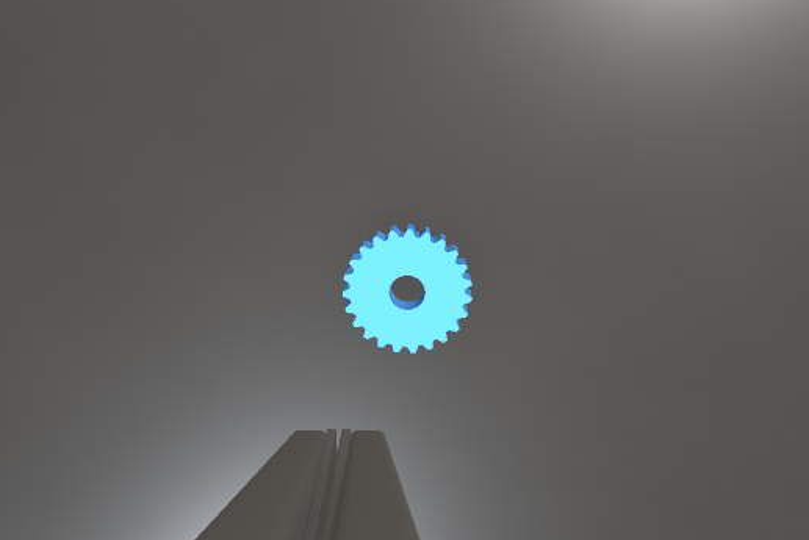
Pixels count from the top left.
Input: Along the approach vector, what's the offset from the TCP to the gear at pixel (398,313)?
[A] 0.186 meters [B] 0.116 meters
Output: [B]
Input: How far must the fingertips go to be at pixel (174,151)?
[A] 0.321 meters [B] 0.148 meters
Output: [B]
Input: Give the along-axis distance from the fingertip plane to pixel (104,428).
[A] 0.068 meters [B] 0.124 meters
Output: [B]
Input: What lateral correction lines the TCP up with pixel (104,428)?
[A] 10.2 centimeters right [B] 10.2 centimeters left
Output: [B]
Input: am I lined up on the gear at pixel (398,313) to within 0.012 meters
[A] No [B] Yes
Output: [A]
